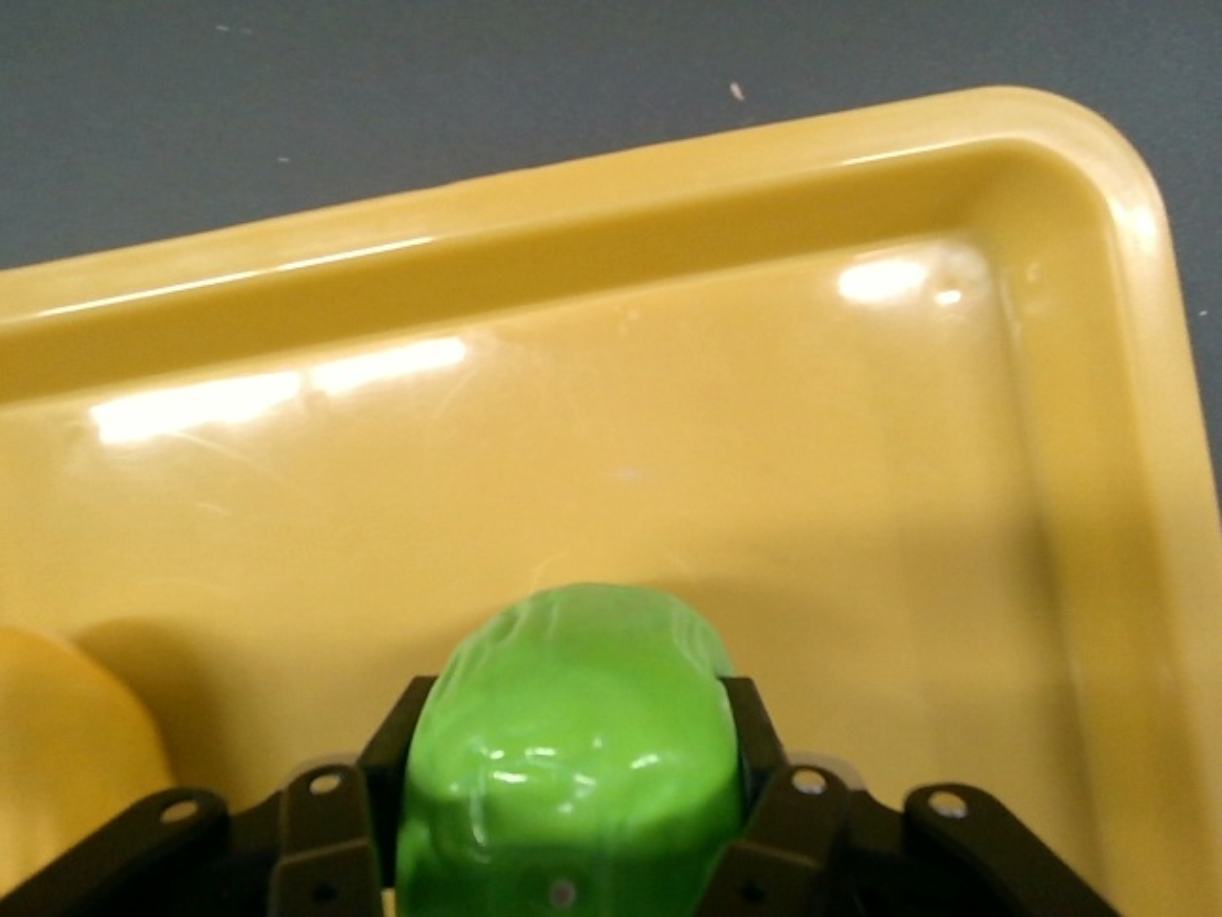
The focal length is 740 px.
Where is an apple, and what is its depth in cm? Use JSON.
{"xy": [573, 747], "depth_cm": 10.7}
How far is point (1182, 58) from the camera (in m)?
0.189
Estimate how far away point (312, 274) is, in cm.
16.7
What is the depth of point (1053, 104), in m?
0.164
